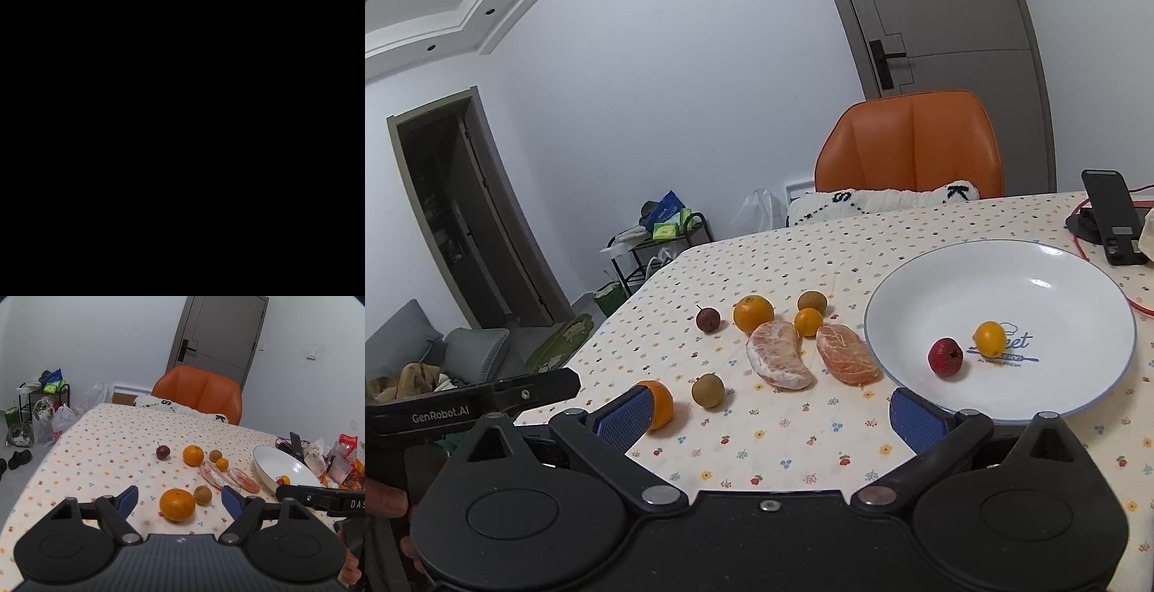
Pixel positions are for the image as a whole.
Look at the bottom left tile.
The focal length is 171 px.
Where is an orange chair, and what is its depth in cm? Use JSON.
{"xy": [198, 394], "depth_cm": 89.4}
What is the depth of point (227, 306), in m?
1.27
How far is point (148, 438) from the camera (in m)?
0.37
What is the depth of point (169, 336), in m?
1.41
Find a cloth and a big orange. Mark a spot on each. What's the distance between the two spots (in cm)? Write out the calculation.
Cloth: at (102, 441), depth ≈ 30.9 cm
Big orange: at (177, 505), depth ≈ 18.6 cm
Difference in the image plane ≈ 16.8 cm
Depth difference = 30.9 - 18.6 = 12.3 cm
Total distance = sqrt(difference in the image plane^2 + depth difference^2) = sqrt(16.8^2 + 12.3^2) = 20.8 cm
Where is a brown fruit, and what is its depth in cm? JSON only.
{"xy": [202, 495], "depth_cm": 23.2}
